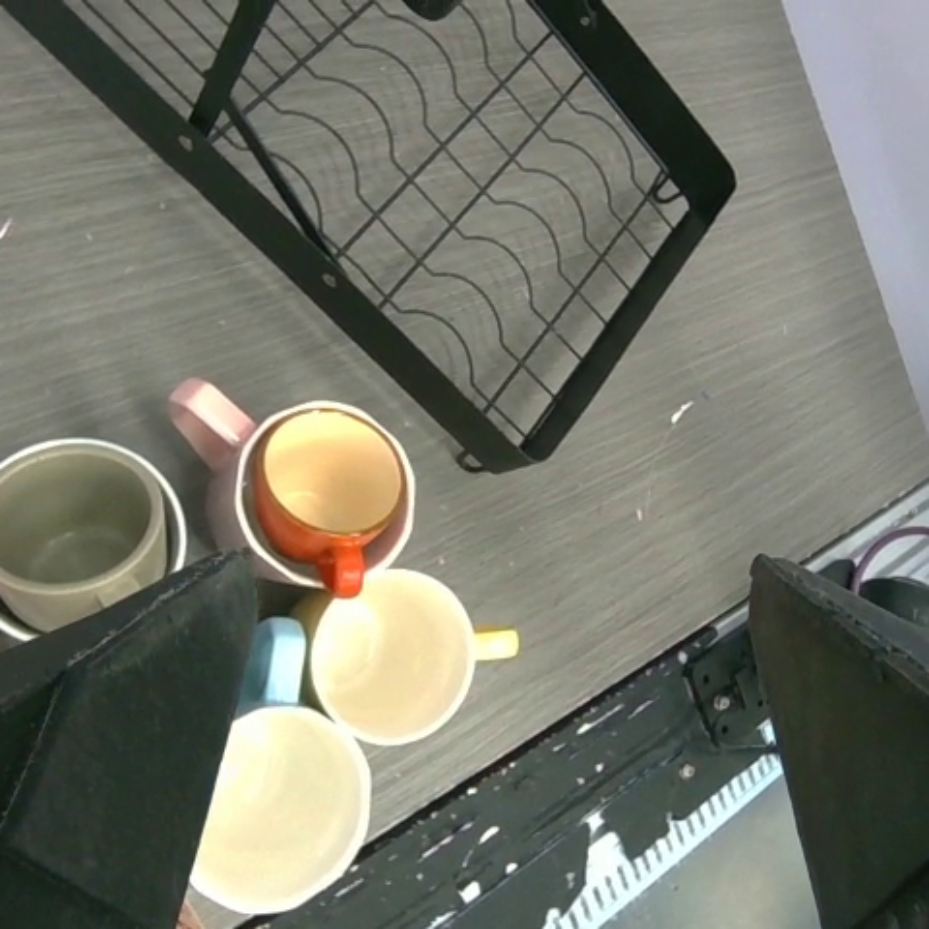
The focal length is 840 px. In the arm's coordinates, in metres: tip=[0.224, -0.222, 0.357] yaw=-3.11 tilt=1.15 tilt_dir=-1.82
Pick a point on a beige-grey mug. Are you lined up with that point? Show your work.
Beige-grey mug: pixel (66, 508)
Going straight down, the gripper lands at: (175, 614)
Error right in the picture ≈ -0.060 m
Error up in the picture ≈ 0.040 m
Picture right, in the arm's axes = (cos(yaw), sin(yaw)) = (cos(-3.11), sin(-3.11)) = (-1.000, -0.032)
Picture up, in the arm's axes = (-sin(yaw), cos(yaw)) = (0.032, -1.000)
Move = error right × picture right + error up × picture up = -0.060 × (-1.000, -0.032) + 0.040 × (0.032, -1.000) = (0.061, -0.038) m
New position = tip + move = (0.224, -0.222) + (0.061, -0.038) = (0.285, -0.260) m
Length of the move = √(0.061² + (-0.038)²) = 0.072 m
Lined up (within 0.02 m)? 0.072 ≥ 0.02, so no
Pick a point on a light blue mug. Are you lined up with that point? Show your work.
Light blue mug: pixel (289, 813)
Going straight down, the gripper lands at: (175, 614)
Error right in the picture ≈ 0.034 m
Error up in the picture ≈ -0.085 m
Picture right, in the arm's axes = (cos(yaw), sin(yaw)) = (cos(-3.11), sin(-3.11)) = (-1.000, -0.032)
Picture up, in the arm's axes = (-sin(yaw), cos(yaw)) = (0.032, -1.000)
Move = error right × picture right + error up × picture up = 0.034 × (-1.000, -0.032) + (-0.085) × (0.032, -1.000) = (-0.037, 0.084) m
New position = tip + move = (0.224, -0.222) + (-0.037, 0.084) = (0.187, -0.138) m
Length of the move = √((-0.037)² + 0.084²) = 0.092 m
Lined up (within 0.02 m)? 0.092 ≥ 0.02, so no
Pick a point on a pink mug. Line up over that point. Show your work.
Pink mug: pixel (221, 430)
Going straight down, the gripper lands at: (175, 614)
Error right in the picture ≈ -0.004 m
Error up in the picture ≈ 0.077 m
Picture right, in the arm's axes = (cos(yaw), sin(yaw)) = (cos(-3.11), sin(-3.11)) = (-1.000, -0.032)
Picture up, in the arm's axes = (-sin(yaw), cos(yaw)) = (0.032, -1.000)
Move = error right × picture right + error up × picture up = -0.004 × (-1.000, -0.032) + 0.077 × (0.032, -1.000) = (0.006, -0.077) m
New position = tip + move = (0.224, -0.222) + (0.006, -0.077) = (0.230, -0.299) m
Length of the move = √(0.006² + (-0.077)²) = 0.077 m
Lined up already (within 0.02 m)? 0.077 ≥ 0.02, so no
